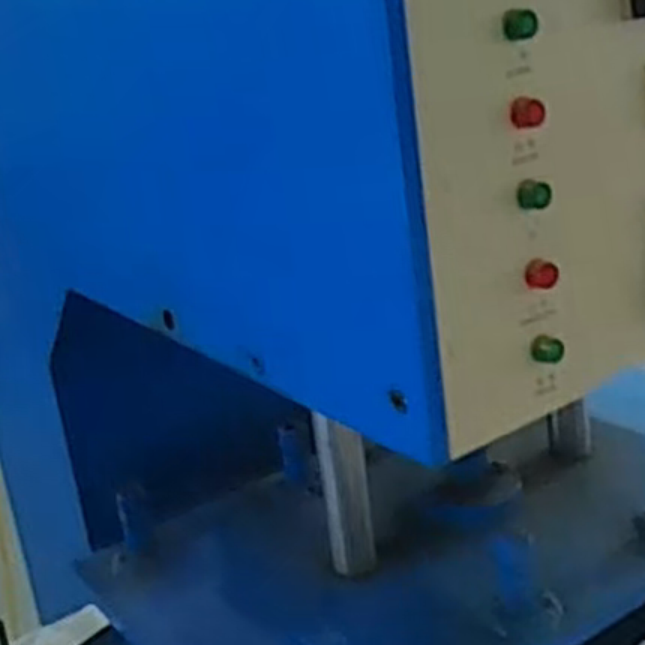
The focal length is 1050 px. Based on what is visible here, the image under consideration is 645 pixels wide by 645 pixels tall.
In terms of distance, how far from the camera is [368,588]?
0.651 meters

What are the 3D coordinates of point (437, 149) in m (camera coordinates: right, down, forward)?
(0.045, -0.068, 0.414)

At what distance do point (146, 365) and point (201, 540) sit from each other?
5.65 inches

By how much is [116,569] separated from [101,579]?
0.015m

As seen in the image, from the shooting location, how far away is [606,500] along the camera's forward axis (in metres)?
0.726

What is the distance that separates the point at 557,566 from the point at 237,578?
0.663ft

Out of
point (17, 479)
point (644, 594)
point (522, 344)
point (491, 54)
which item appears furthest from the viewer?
point (17, 479)

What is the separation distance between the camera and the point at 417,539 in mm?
697

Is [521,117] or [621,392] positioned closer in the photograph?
[521,117]

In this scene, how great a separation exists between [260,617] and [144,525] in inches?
5.30

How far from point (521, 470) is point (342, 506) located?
0.490ft

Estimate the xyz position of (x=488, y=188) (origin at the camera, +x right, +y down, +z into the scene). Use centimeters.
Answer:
(6.8, -5.5, 43.6)

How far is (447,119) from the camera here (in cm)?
41.4

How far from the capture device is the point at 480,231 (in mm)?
437

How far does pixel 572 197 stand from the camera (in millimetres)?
464

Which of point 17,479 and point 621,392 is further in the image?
point 17,479

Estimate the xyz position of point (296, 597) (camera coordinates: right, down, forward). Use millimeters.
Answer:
(-16, 169, 653)

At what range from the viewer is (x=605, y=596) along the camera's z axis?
2.125 ft

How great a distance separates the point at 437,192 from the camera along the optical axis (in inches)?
16.45

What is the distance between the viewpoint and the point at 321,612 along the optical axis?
629 mm

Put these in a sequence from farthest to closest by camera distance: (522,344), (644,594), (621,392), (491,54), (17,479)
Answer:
(17,479) → (621,392) → (644,594) → (522,344) → (491,54)

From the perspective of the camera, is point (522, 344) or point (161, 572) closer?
point (522, 344)

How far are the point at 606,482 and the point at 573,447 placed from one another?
1.66 inches
